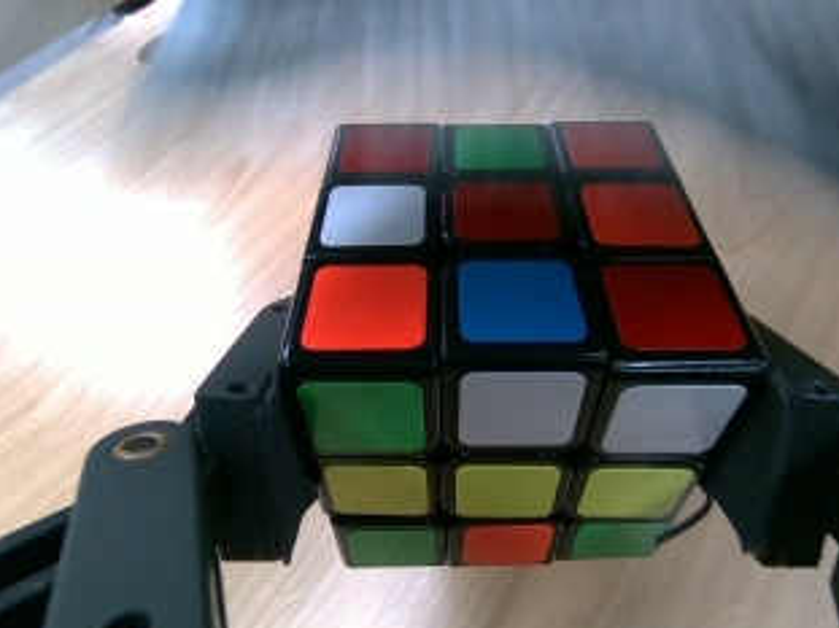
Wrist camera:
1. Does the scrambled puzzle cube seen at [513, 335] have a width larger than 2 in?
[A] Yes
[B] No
A
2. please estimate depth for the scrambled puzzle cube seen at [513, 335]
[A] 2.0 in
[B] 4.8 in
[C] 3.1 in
C
